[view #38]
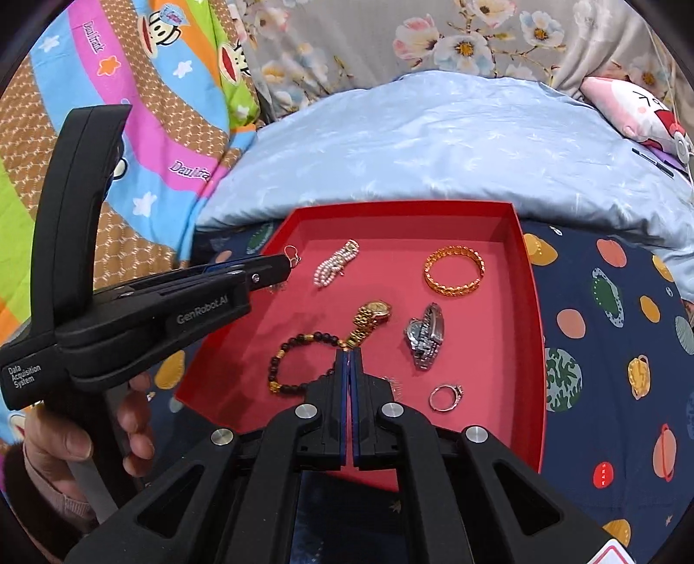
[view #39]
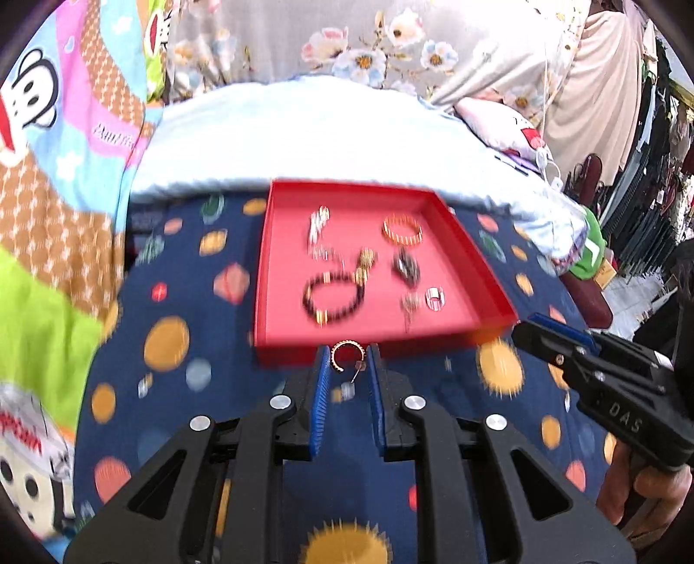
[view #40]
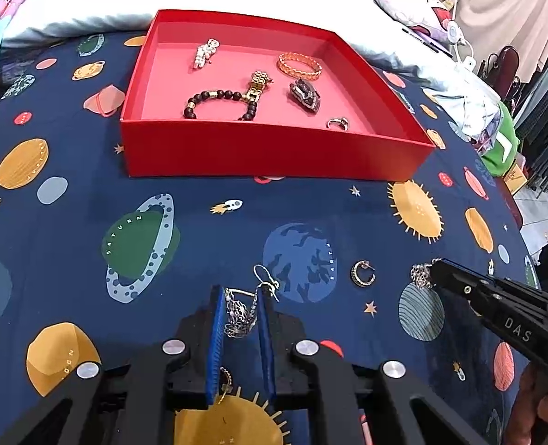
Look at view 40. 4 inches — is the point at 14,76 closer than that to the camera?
no
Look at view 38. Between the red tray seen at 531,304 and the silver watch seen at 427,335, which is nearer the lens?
the red tray
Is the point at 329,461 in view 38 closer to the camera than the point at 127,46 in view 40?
yes
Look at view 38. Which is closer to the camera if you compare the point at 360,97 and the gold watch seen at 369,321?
the gold watch seen at 369,321
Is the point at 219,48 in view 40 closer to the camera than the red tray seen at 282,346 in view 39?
no
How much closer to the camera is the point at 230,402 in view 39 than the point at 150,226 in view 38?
8.5 inches
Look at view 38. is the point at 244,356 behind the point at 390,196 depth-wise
no
